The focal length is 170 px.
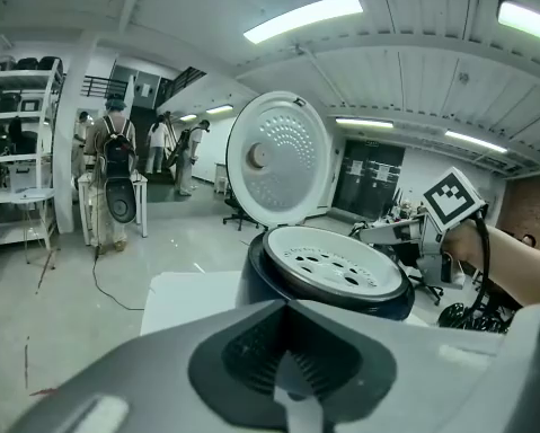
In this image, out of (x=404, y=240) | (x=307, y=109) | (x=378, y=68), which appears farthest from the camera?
(x=378, y=68)

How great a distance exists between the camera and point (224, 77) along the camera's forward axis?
252.2 centimetres

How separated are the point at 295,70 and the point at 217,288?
324.0 centimetres

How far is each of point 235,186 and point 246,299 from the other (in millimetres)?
164

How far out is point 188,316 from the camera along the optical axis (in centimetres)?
32.7

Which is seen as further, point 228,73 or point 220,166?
point 220,166

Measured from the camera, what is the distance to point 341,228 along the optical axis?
4.099m

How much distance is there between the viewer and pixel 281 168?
1.074ft

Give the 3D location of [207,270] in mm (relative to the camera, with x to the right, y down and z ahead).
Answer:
(-637, 545, 1663)

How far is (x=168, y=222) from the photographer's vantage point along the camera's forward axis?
100.11 inches

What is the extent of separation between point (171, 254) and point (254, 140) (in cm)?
192.1

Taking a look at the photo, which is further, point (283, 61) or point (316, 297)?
point (283, 61)

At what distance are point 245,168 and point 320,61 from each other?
2819 mm

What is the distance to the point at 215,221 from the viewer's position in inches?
118.03

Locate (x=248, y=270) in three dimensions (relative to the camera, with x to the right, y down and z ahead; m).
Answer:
(-0.028, 0.069, 0.214)

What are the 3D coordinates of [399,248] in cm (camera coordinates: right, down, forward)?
(20.7, 5.2, 22.7)

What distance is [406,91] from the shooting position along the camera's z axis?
184.9 centimetres

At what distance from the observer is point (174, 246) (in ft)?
6.343

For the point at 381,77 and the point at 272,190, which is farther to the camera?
the point at 381,77

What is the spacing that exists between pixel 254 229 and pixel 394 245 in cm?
279.1

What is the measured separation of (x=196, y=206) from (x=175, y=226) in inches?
43.82

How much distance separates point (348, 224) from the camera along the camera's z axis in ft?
15.105

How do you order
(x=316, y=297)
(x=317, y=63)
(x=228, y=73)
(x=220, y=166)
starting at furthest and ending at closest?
(x=220, y=166), (x=228, y=73), (x=317, y=63), (x=316, y=297)
